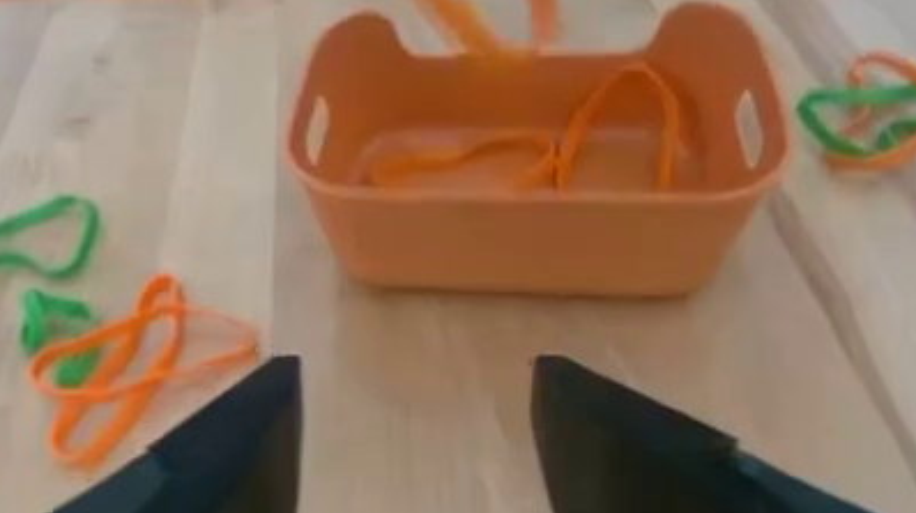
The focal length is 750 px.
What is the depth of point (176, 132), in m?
0.353
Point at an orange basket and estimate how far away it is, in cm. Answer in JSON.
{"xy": [606, 238], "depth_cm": 22.5}
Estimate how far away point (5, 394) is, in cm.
26.8
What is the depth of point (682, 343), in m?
0.245
